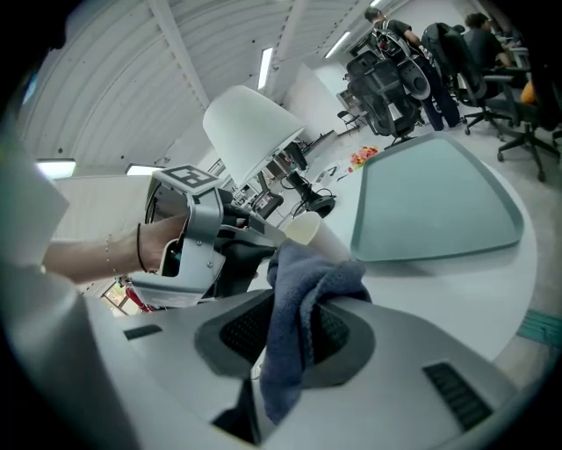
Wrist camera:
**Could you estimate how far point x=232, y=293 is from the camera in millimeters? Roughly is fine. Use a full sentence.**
The estimated depth of point x=232, y=293 from the camera is 137 millimeters.

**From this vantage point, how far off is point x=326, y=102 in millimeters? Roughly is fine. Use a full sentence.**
Relative to the camera, point x=326, y=102 sits at a depth of 3282 millimeters.

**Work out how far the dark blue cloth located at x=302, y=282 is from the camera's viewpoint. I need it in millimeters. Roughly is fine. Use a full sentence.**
The z-distance from the camera to the dark blue cloth located at x=302, y=282 is 85 millimeters.

